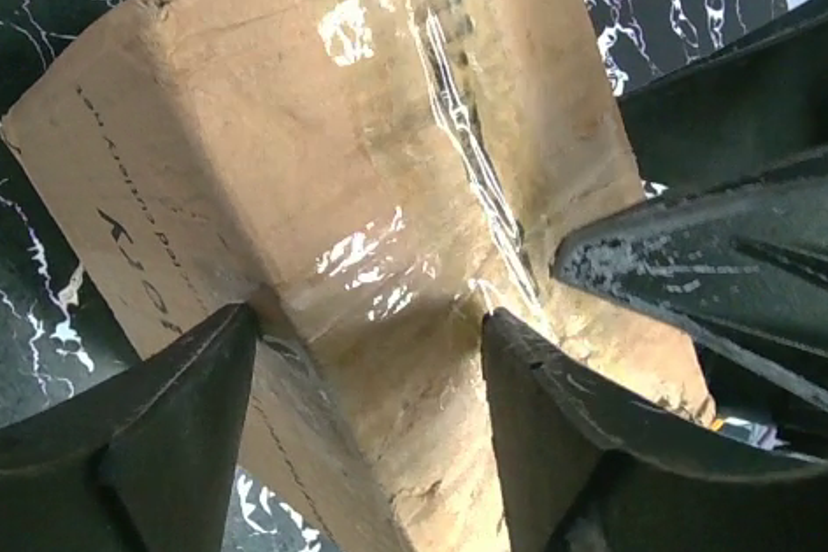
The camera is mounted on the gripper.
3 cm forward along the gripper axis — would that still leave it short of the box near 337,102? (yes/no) No
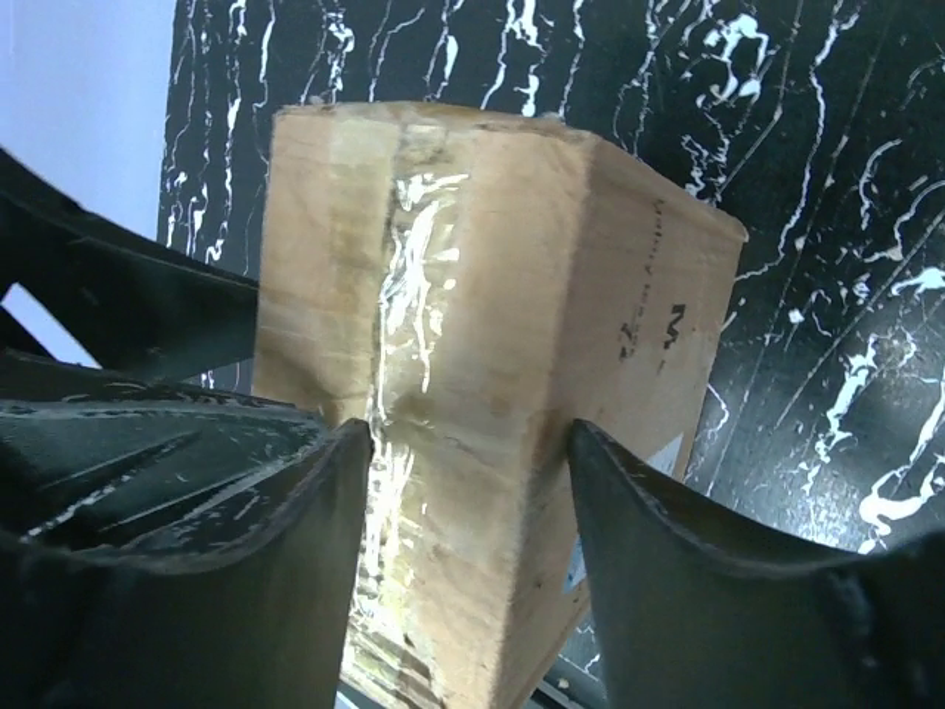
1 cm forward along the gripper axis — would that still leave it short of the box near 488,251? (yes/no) Yes
